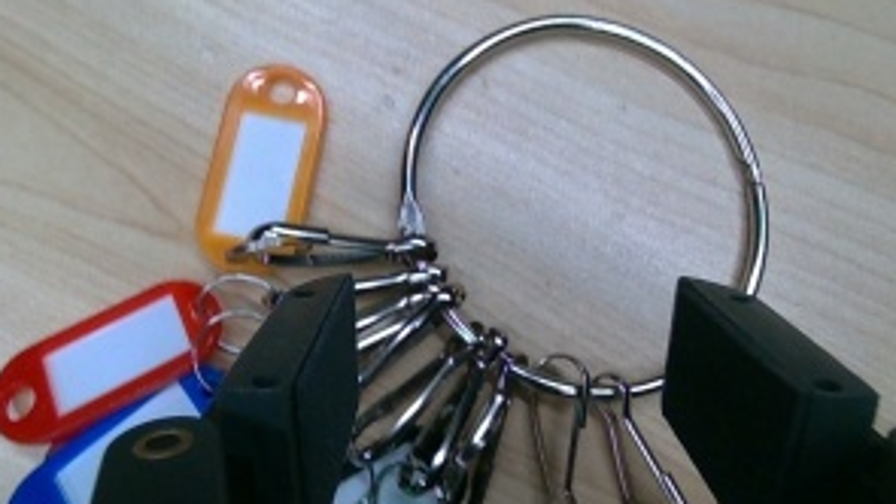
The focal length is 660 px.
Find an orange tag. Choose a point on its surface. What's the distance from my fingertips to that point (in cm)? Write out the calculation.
Where the fingertips would meet: pixel (509, 341), depth: about 11.2 cm
Orange tag: pixel (271, 116), depth: about 14.3 cm
Ahead = object depth - fingertip depth = 14.3 - 11.2 = 3.1 cm
Right of the fingertips: about -4.9 cm
Down from the fingertips: about -4.7 cm
Straight-line distance = sqrt(ahead^2 + right^2 + down^2) = sqrt(3.1^2 + (-4.9)^2 + (-4.7)^2) = 7.5 cm
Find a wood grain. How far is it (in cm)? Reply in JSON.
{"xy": [31, 65], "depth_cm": 14.1}
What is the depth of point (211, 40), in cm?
14.6
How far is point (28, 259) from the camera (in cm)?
13.6
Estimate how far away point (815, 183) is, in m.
0.158
